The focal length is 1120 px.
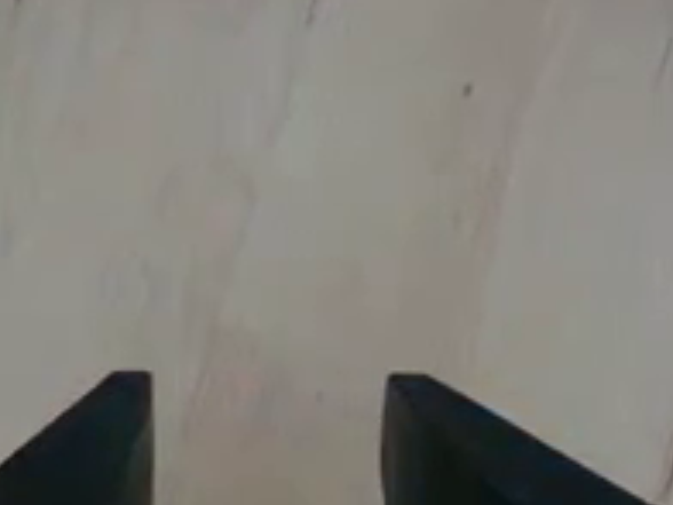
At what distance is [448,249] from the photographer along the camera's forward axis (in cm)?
24.1

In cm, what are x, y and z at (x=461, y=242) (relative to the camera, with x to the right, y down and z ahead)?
(2.5, -0.2, 24.1)

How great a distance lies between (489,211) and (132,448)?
0.167 meters

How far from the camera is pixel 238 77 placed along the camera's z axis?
0.244 metres

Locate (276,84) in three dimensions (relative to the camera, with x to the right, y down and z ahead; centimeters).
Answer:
(-1.4, -3.7, 24.5)

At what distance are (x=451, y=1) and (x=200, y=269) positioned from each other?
8.1 centimetres

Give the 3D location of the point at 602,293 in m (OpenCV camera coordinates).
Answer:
(0.054, 0.008, 0.241)

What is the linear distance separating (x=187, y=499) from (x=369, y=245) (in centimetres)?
6.5

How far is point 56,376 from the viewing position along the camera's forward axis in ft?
0.753

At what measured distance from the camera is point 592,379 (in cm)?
23.8

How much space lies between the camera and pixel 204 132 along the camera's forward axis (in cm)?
24.1

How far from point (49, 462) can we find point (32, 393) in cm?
15.4

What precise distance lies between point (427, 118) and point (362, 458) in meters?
0.074

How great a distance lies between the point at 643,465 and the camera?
0.772 feet

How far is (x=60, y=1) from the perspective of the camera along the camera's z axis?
0.802 feet

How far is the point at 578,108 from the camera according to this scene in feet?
0.815

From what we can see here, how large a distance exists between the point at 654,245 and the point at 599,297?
0.053 ft

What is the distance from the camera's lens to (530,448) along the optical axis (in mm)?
90
